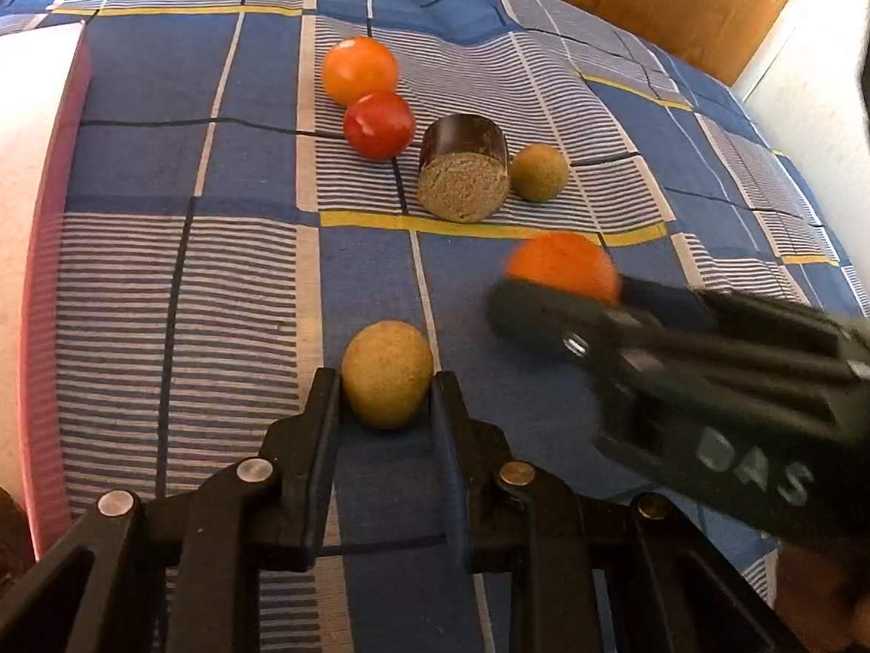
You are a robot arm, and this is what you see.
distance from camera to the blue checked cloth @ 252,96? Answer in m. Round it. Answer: The camera is separated from the blue checked cloth @ 252,96 by 0.19 meters.
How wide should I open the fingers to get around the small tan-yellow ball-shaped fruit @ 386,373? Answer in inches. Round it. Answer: The true width of the small tan-yellow ball-shaped fruit @ 386,373 is 1 inch.
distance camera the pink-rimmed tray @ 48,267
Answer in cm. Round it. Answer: In this image, the depth of the pink-rimmed tray @ 48,267 is roughly 11 centimeters.
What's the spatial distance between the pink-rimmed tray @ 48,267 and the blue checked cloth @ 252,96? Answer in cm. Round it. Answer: Going straight from the pink-rimmed tray @ 48,267 to the blue checked cloth @ 252,96 covers 12 centimeters.
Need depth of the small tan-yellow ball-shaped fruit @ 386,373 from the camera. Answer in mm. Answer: The z-distance from the camera to the small tan-yellow ball-shaped fruit @ 386,373 is 111 millimeters.
